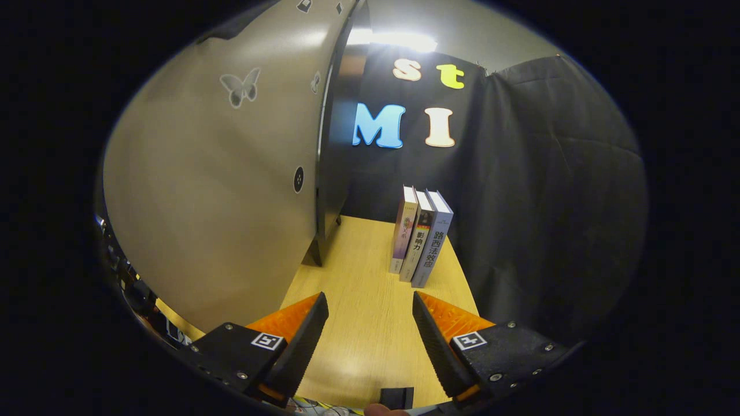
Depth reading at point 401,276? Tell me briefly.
Approximately 29.0 cm.
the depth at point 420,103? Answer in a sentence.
It's 62.2 cm away.
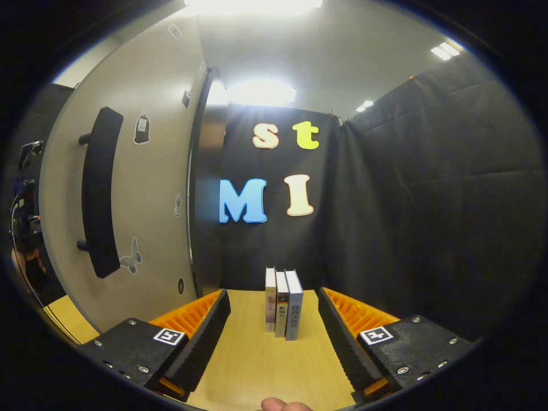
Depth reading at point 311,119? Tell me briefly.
Approximately 123.3 cm.
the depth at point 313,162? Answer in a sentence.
It's 114.0 cm away.
